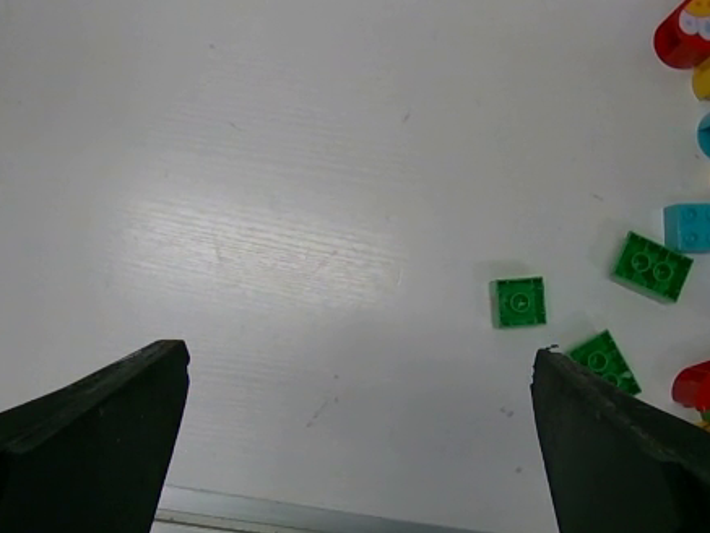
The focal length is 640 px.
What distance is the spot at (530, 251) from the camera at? ~43.5 cm
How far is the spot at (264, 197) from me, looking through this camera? ~43.8 cm
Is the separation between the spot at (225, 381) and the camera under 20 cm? no
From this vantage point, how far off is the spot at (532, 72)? ~44.3 cm
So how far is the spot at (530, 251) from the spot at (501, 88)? ~11.5 cm
